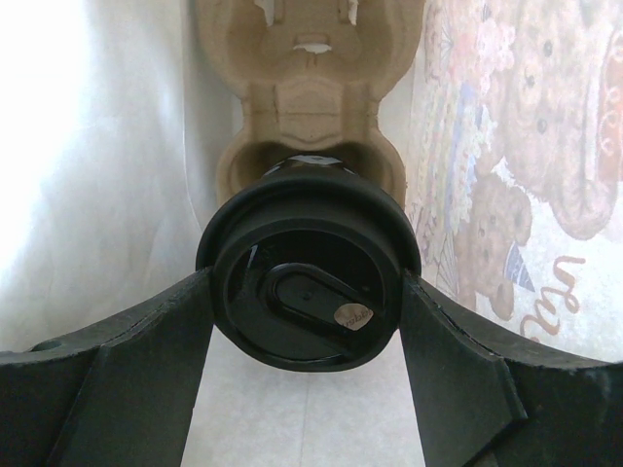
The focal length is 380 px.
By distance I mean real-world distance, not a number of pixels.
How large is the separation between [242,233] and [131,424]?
6.3 centimetres

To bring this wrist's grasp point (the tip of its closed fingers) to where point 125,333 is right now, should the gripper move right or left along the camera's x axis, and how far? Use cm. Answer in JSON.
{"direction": "left", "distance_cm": 3.8}

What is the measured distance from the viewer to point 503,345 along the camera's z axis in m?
0.075

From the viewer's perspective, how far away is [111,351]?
7.5 cm

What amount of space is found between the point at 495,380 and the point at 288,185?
0.090 m

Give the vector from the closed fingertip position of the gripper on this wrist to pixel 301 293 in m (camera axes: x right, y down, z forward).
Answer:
(-0.001, 0.004, -0.011)

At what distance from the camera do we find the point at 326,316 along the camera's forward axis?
142mm

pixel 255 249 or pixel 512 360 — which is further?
pixel 255 249

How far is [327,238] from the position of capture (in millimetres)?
132

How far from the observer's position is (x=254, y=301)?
0.139 metres

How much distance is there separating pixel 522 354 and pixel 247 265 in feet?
0.296

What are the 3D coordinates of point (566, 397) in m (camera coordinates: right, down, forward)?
(0.031, 0.021, 0.048)

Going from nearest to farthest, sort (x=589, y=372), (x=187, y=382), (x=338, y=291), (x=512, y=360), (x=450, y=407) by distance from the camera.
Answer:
(x=589, y=372) < (x=512, y=360) < (x=450, y=407) < (x=187, y=382) < (x=338, y=291)

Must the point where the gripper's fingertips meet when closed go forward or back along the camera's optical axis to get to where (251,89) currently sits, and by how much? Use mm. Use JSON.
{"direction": "forward", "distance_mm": 31}

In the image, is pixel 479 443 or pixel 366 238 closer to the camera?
pixel 479 443

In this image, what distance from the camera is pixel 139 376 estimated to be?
0.086 m

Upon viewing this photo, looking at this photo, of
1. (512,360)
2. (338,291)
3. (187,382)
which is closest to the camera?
(512,360)

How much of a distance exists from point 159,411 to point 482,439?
7.6cm

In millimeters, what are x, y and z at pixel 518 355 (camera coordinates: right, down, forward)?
(36, 22, 68)

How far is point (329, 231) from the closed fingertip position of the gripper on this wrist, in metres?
0.032

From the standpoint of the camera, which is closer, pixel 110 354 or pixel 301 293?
pixel 110 354

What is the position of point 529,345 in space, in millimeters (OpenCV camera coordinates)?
(42, 23, 76)

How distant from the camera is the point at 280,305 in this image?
14.2cm

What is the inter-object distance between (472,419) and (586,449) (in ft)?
0.093

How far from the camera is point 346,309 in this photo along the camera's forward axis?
14.1 centimetres

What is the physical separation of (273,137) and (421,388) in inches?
5.17

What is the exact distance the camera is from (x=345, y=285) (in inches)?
5.31
